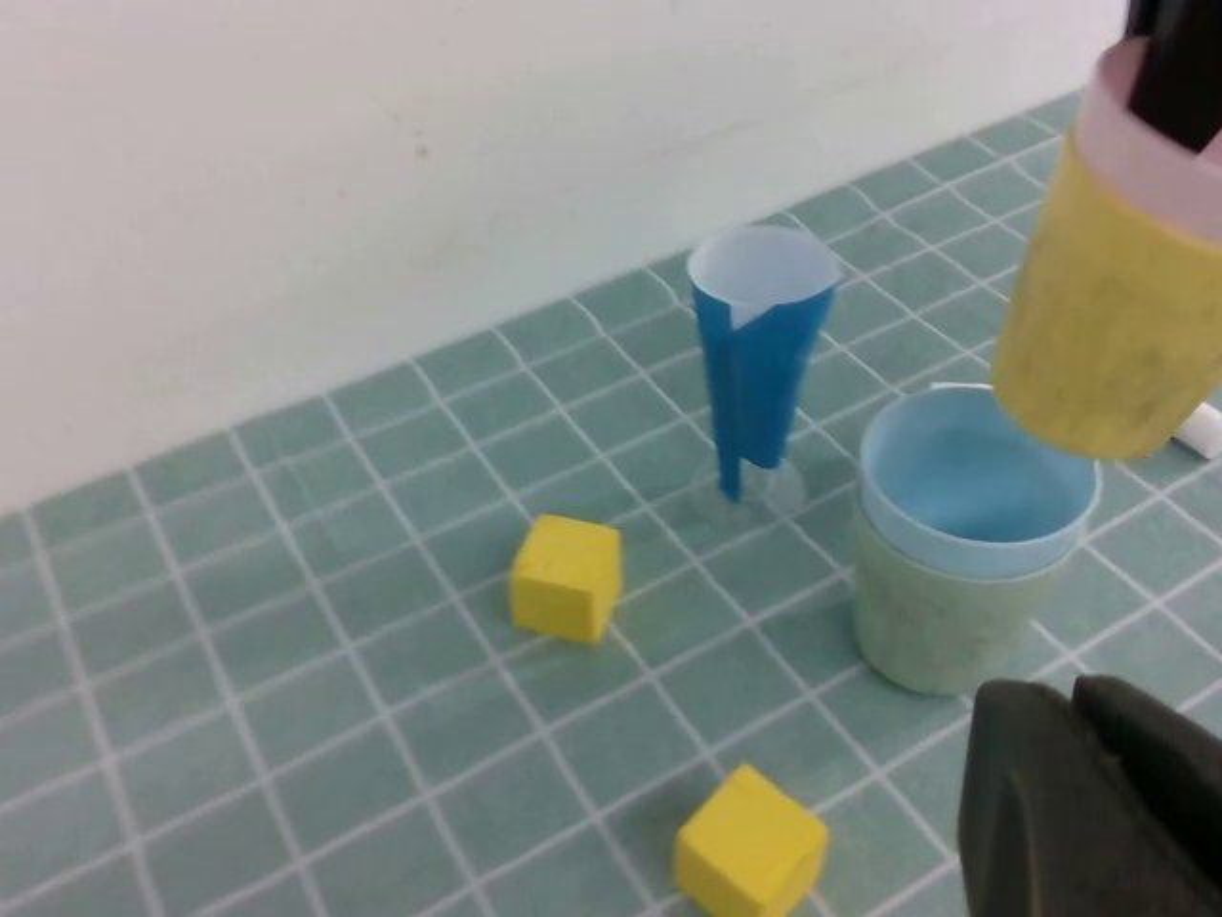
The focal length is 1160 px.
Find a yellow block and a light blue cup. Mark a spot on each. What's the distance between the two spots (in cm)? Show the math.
Yellow block: at (566, 581), depth ≈ 46.5 cm
Light blue cup: at (978, 501), depth ≈ 42.1 cm
Gap across the image ≈ 15.4 cm
Depth gap = 46.5 - 42.1 = 4.4 cm
Straight-line distance = √(gap across the image² + depth gap²) = √(15.4² + 4.4²) = 16.0 cm
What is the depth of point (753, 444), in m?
0.509
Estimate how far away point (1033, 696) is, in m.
0.108
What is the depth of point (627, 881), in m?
0.410
